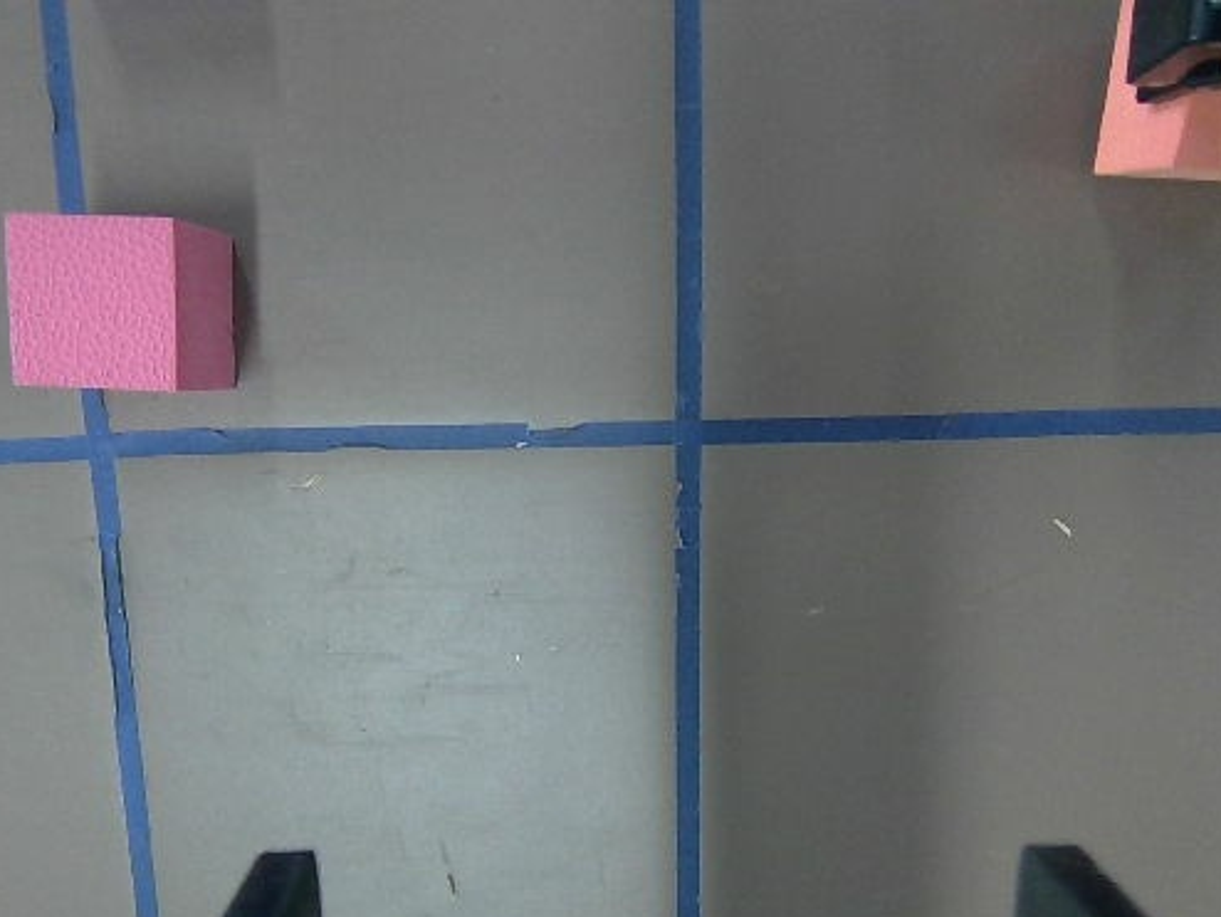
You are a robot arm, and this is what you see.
Input: how wide would u say the red-pink block is
A. 82 mm
B. 28 mm
C. 57 mm
D. 40 mm
Output: A. 82 mm
Input: Tell me how far into the scene the red-pink block sits, measured from the camera.
A. 401 mm
B. 226 mm
Output: A. 401 mm
